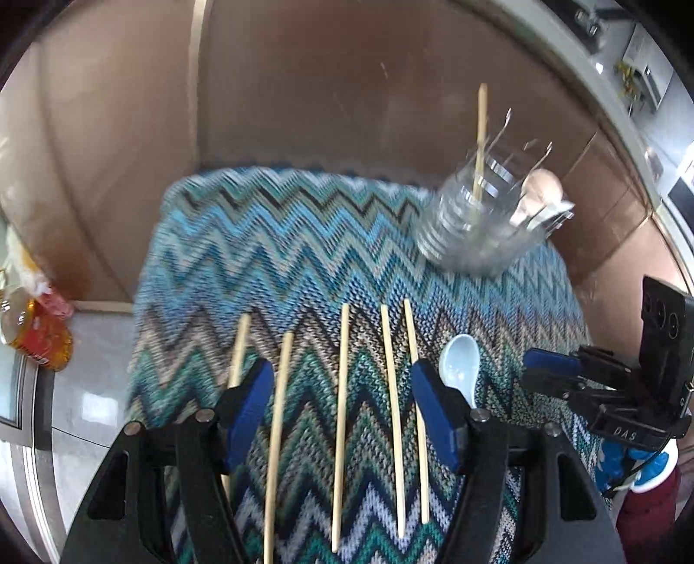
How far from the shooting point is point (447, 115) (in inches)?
9.96

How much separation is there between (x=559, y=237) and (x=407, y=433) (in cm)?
62.5

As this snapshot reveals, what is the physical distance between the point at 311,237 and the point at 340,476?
207mm

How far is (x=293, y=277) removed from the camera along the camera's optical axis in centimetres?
22.3

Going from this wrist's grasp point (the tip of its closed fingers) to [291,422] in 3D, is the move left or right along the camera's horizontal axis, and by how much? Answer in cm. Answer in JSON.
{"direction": "left", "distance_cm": 3.5}

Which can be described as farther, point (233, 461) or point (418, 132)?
point (418, 132)

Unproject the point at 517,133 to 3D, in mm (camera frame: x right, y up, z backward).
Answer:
(244, 223, -265)

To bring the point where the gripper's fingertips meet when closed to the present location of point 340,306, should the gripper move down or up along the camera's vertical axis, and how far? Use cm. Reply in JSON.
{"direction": "up", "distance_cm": 2.2}

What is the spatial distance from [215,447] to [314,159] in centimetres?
31.9

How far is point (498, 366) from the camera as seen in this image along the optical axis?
23.0 cm

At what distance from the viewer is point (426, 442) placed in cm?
17.6

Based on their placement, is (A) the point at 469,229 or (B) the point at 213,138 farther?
(B) the point at 213,138

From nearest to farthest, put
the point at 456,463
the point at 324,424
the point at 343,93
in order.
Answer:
1. the point at 456,463
2. the point at 324,424
3. the point at 343,93

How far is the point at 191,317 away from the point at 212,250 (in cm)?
6.6

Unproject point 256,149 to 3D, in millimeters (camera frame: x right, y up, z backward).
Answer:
(-104, 172, -275)

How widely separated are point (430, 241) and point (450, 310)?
0.073 metres

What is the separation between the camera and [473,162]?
0.199 m

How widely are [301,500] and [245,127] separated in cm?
35.3

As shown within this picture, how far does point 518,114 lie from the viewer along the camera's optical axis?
0.781ft

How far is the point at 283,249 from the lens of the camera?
0.235 m

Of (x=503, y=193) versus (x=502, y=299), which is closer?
(x=503, y=193)

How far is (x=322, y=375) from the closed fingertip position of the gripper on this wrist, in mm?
64

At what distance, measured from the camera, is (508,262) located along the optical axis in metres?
0.272

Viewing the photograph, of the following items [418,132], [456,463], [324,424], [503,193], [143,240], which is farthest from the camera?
[143,240]

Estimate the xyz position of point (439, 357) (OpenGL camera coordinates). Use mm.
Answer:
(85, -58, -219)

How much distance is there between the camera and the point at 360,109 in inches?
9.72

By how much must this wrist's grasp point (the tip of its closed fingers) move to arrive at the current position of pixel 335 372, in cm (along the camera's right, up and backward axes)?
(-0.5, -2.5, -6.0)
